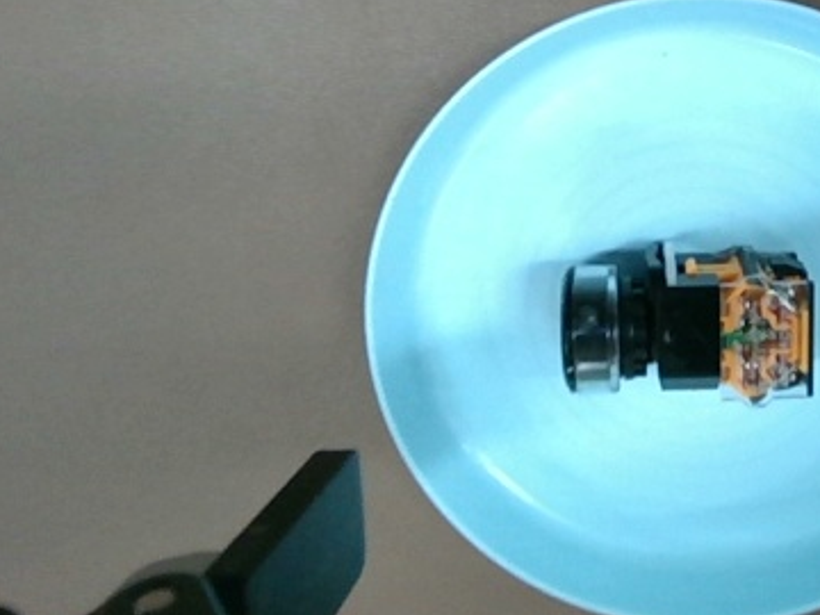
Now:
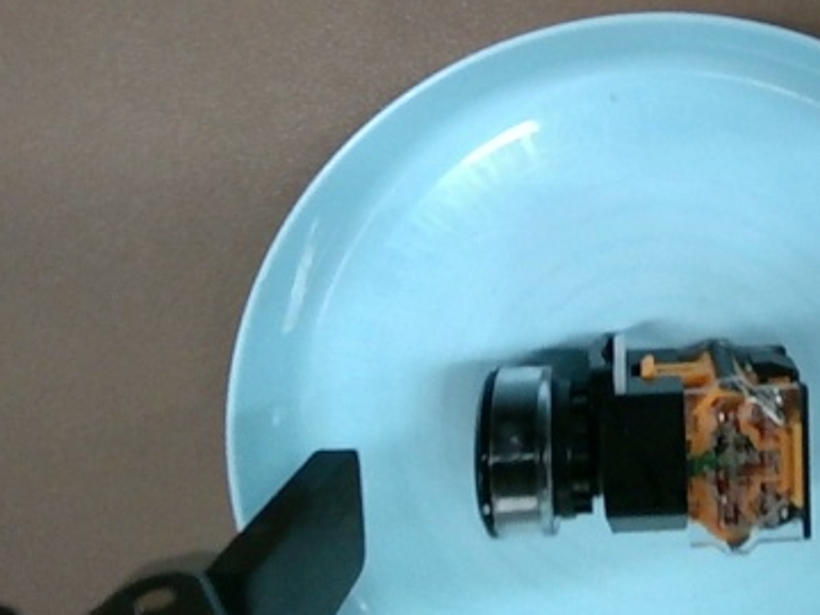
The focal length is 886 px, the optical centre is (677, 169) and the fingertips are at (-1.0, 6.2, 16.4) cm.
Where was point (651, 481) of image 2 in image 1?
[693, 352]
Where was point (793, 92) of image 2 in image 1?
[802, 50]
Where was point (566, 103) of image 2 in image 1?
[622, 60]
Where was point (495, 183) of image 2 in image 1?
[567, 123]
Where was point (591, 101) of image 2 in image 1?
[642, 58]
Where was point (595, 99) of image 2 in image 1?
[645, 57]
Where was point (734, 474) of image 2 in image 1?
[756, 348]
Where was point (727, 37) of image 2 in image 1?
[749, 8]
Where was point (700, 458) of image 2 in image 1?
[731, 335]
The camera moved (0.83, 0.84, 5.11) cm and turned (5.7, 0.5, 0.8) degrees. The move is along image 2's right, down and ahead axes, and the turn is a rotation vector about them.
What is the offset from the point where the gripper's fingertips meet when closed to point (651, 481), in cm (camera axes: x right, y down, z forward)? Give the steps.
Match in image 1: (693, 352)
Lens distortion: small
With the camera's turn undone = (693, 352) rotated by (-5.7, -0.5, -0.8) degrees = (689, 446)
Parallax in x = 689 - 651 = 38 px
Pixels from centre = 689 - 677 = 12 px
Depth = (focal length × move right - pixels from centre × move ahead) / parallax = (886 × 0.83 - 12 × 5.11) / 38 = (735.38 - 61.32) / 38 = 674.06 / 38 = 17.7 cm
Right of the camera = (x - centre x) × depth / focal length = (651 - 677) × 17.7 / 886 = -0.5 cm
Down from the camera = (y - centre y) × depth / focal length = (481 - 169) × 17.7 / 886 = 6.2 cm
Offset = (right, down, depth) - fingertips = (-0.5, 6.2, 17.7) - (-1.0, 6.2, 16.4) = (0.5, 0.0, 1.3) cm
Between the fingers? maybe
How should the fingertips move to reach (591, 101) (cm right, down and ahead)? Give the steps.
Match in image 1: (642, 58)
Lens distortion: small
With the camera's turn undone = (642, 58) rotated by (-5.7, -0.5, -0.8) degrees = (634, 147)
Parallax in y = 147 - 101 = 46 px
Pixels from centre = 147 - 169 = -22 px
Depth = (focal length × move down - pixels from centre × move ahead) / parallax = (886 × 0.84 - (-22) × 5.11) / 46 = (744.24 - (-112.42)) / 46 = 856.66 / 46 = 18.6 cm
Right of the camera = (x - centre x) × depth / focal length = (591 - 677) × 18.6 / 886 = -1.8 cm
Down from the camera = (y - centre y) × depth / focal length = (101 - 169) × 18.6 / 886 = -1.4 cm
Offset = (right, down, depth) - fingertips = (-1.8, -1.4, 18.6) - (-1.0, 6.2, 16.4) = (-0.8, -7.6, 2.2) cm
Between the fingers? no
